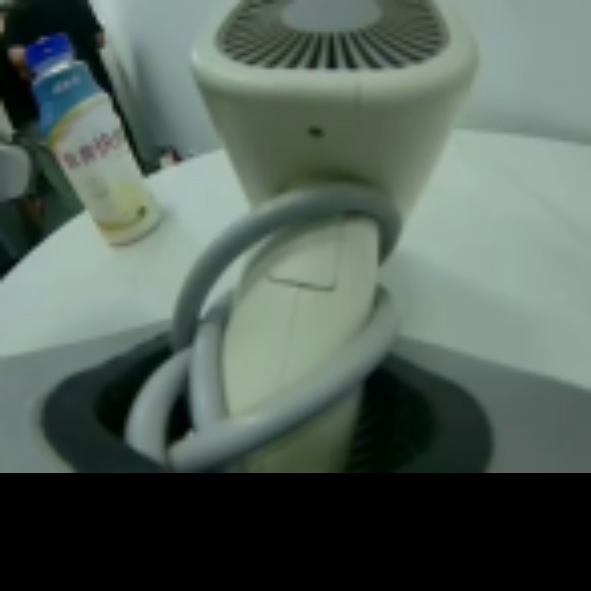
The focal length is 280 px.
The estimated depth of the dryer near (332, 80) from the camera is 2.2 in.
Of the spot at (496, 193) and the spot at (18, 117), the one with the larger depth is the spot at (18, 117).
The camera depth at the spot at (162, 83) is 47.5 in.
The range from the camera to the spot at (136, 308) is 7.5 in.
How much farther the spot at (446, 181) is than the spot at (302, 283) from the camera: 6.6 in.
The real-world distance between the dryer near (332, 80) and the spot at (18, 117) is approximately 92.4 in.
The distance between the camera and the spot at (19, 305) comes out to 8.1 in.
